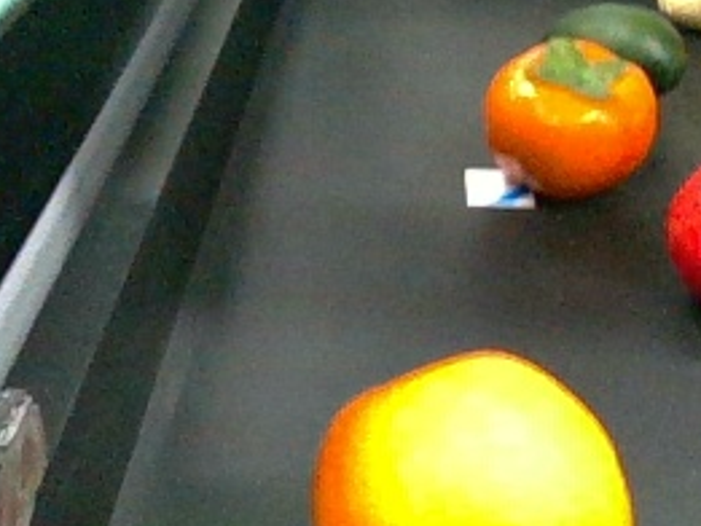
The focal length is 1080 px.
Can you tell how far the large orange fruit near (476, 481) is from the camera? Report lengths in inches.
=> 12.1 in
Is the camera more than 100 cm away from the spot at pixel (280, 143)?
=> no
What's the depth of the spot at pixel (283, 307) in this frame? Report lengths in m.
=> 0.517 m
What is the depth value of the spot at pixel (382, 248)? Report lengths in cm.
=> 56.0 cm
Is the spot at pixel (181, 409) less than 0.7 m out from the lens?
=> yes
